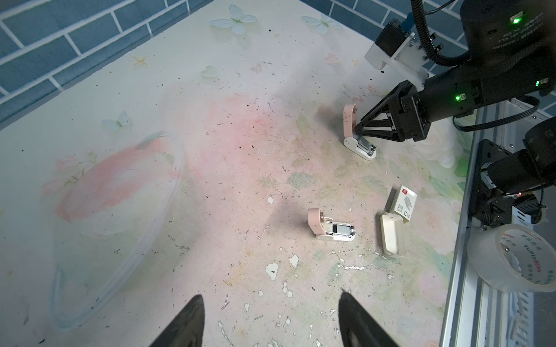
<question>I want to know how far the small pink-and-white stapler near x=350, y=120 is from the camera. Give it in cm. Digits only.</question>
<answer>33.9</answer>
<question>Quick check: how far is the point at x=136, y=138 from the small pink-and-white stapler near x=350, y=120, in cm? Digits only.</question>
<answer>36.3</answer>
<question>Along the viewing direction, how far away is the point at x=464, y=64, in cm? Digits only.</question>
<answer>22.6</answer>
